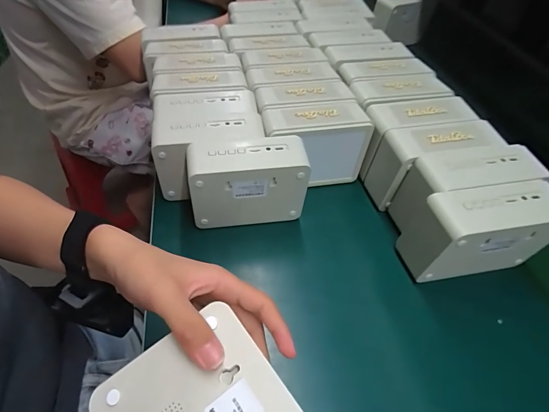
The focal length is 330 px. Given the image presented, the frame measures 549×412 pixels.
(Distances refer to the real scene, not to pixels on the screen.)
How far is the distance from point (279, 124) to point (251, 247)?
0.161 meters

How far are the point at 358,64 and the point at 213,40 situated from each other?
0.785ft

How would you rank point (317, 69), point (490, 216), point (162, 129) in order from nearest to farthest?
point (490, 216), point (162, 129), point (317, 69)

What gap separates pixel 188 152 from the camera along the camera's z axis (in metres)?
0.372

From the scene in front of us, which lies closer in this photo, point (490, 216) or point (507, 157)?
point (490, 216)

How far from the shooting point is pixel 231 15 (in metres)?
0.638

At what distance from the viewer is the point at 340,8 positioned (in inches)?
25.88

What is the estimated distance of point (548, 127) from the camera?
732 mm

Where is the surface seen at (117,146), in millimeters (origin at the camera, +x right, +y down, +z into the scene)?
(-407, -153, 817)

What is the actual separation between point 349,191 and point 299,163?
0.149 meters

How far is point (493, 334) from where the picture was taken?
0.376 meters

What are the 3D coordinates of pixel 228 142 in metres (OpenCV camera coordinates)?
(-0.055, -0.075, 0.384)

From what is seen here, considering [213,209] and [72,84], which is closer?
[213,209]

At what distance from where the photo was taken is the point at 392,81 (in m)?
0.495

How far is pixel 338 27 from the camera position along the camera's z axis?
0.605m

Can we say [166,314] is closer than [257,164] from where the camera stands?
Yes

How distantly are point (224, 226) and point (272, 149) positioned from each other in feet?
0.391

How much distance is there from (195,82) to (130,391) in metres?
0.396

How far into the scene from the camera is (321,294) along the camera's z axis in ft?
1.325

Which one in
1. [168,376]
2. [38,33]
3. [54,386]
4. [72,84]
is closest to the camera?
[168,376]

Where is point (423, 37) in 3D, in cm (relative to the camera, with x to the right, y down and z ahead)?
(35.7, -40.9, 84.2)

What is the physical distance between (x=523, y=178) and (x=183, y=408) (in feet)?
1.311

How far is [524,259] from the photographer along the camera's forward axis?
0.411 meters
